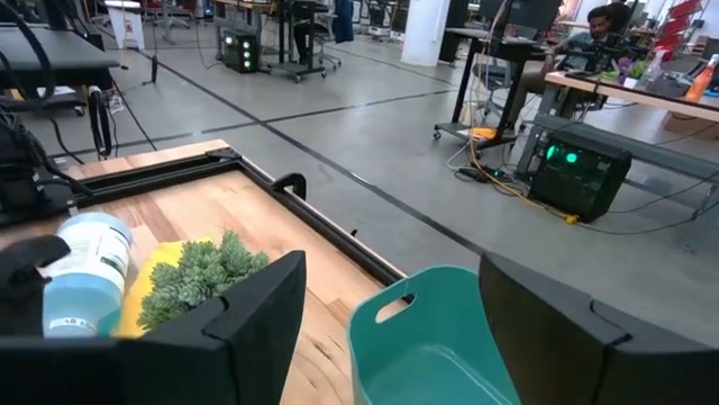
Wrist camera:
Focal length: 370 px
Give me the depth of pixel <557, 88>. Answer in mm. 2640 mm
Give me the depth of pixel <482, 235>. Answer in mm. 2279 mm
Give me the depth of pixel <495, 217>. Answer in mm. 2486 mm
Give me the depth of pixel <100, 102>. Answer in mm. 1294 mm
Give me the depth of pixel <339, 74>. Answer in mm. 5505 mm
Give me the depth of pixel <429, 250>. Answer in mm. 2091 mm
